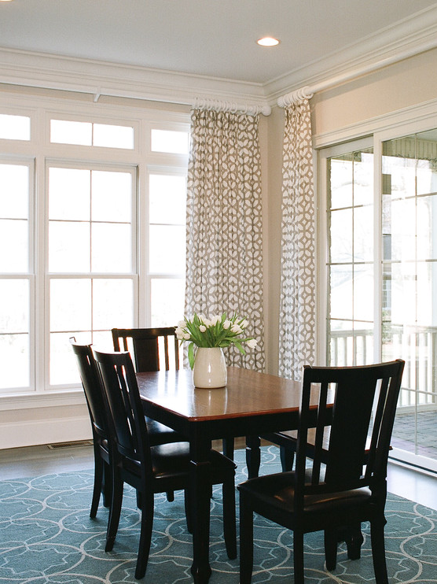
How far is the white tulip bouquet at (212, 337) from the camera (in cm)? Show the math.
Opposite edges: (178, 339), (247, 321)
Physical size ≈ 34.9 cm
Apparent size = √((247 − 178)² + (339 − 321)²) = 71 px
Focal length ≈ 690 px
Distance = focal length × physical size ÷ apparent size = 690 × 34.9 ÷ 71 = 339.2 cm
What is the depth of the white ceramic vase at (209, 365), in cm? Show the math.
Opposite edges: (209, 347), (209, 388)
Physical size ≈ 20.1 cm
Apparent size = 388 − 347 = 41 px
Distance = focal length × physical size ÷ apparent size = 690 × 20.1 ÷ 41 = 338.3 cm
